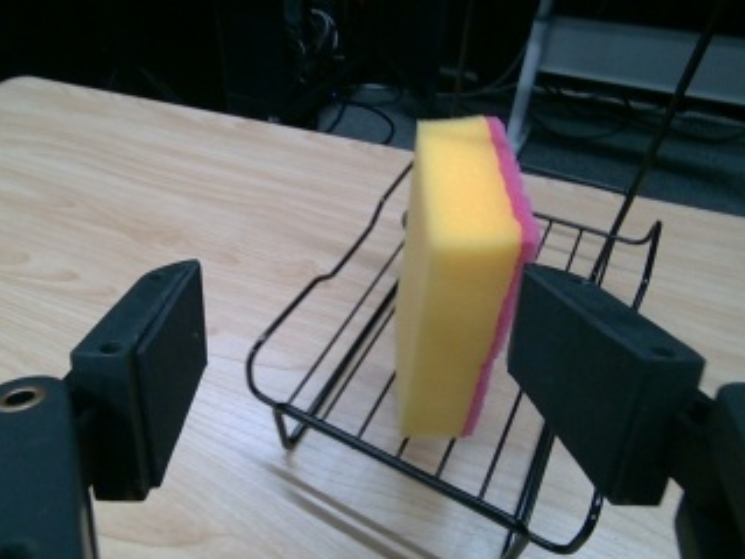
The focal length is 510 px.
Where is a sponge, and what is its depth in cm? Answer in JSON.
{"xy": [471, 231], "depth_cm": 13.9}
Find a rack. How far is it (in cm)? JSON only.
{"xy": [324, 390], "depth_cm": 26.8}
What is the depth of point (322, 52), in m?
1.73
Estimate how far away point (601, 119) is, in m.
1.67
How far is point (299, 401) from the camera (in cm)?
26.7
